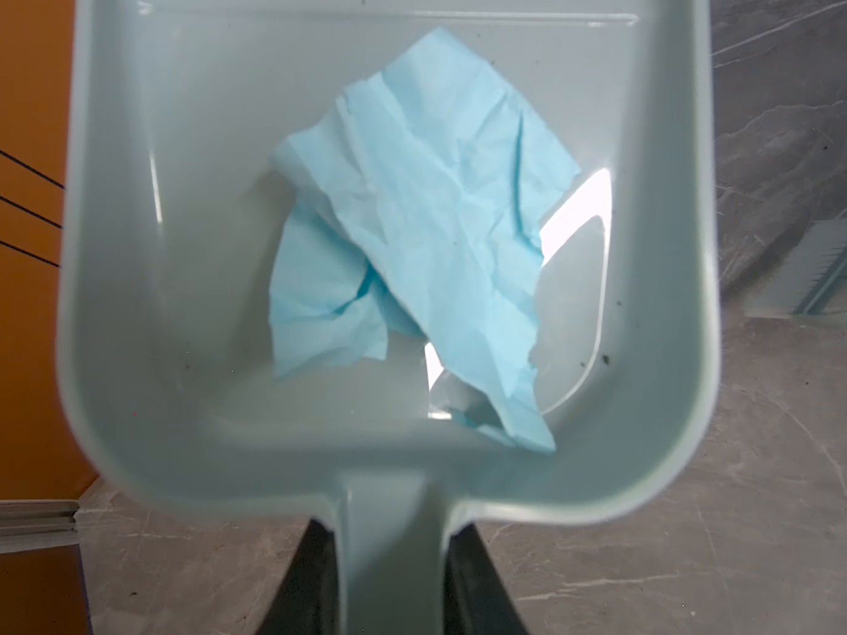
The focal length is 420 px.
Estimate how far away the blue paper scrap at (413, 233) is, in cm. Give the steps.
Physical span ≈ 5.9 cm
Edge pixels: (285, 222), (541, 244)
Span in pixels = √((541 − 285)² + (244 − 222)²) = 257 px
Depth = focal length × physical span / span in pixels = 420 × 5.9 / 257 = 9.6 cm
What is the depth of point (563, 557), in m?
0.34
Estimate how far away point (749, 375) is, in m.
0.34
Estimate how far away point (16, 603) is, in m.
0.51
